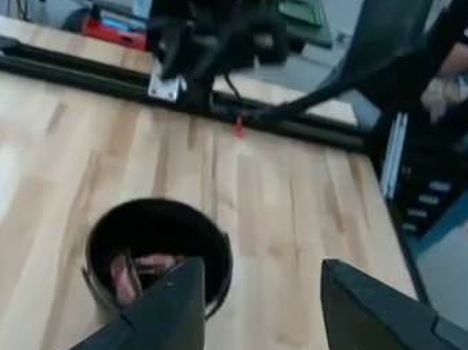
With respect to the fingers, the black bucket @ 147,227 is located on the left.
The depth of the black bucket @ 147,227 is 511 mm.
